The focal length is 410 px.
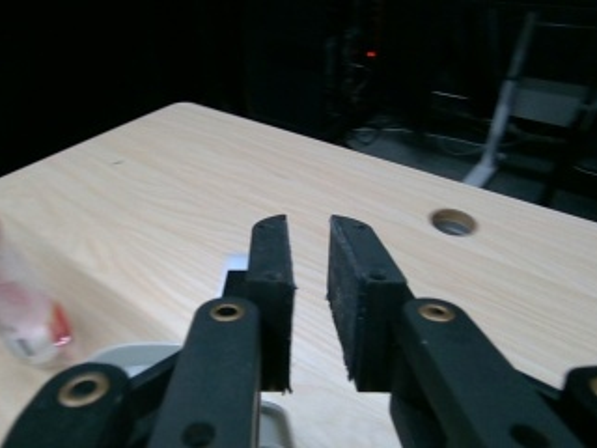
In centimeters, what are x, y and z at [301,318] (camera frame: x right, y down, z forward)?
(0.2, 8.1, 35.2)

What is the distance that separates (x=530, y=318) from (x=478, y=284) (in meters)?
0.05

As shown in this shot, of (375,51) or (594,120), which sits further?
(375,51)

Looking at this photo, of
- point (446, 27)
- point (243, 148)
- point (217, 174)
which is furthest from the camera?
point (446, 27)

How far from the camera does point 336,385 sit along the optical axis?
30.3 cm

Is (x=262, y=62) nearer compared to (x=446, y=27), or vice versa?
(x=262, y=62)

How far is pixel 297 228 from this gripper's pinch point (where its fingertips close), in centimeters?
33.7

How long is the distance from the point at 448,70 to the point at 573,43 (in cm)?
56.7

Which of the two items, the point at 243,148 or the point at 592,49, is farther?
the point at 592,49

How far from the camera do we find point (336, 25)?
5.347ft

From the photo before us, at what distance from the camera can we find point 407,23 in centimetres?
172.6

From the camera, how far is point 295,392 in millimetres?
298

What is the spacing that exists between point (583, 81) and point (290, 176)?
131.5cm

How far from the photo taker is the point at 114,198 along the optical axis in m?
0.50

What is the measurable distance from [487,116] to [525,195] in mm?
433

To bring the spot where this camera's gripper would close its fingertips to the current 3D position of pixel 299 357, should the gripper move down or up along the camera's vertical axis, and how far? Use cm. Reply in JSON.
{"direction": "down", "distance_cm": 9.9}

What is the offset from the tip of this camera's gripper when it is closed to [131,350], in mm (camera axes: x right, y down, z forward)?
(-90, 60, 95)

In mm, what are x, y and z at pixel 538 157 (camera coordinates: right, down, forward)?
(1027, -285, 1798)

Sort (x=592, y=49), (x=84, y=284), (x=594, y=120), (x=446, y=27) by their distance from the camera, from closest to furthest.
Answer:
1. (x=84, y=284)
2. (x=594, y=120)
3. (x=592, y=49)
4. (x=446, y=27)

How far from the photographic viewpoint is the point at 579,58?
52.51 inches

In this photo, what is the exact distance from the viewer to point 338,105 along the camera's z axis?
1846 mm

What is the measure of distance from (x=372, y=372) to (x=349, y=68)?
1.98 m

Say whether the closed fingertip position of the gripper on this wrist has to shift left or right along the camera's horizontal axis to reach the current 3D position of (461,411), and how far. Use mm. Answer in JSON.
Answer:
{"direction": "right", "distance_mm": 18}

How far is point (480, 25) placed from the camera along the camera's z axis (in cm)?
164.8

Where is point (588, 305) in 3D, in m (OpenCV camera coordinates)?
(0.248, 0.070, 0.361)

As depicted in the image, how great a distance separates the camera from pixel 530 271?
0.39 metres

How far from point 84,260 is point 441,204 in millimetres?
400
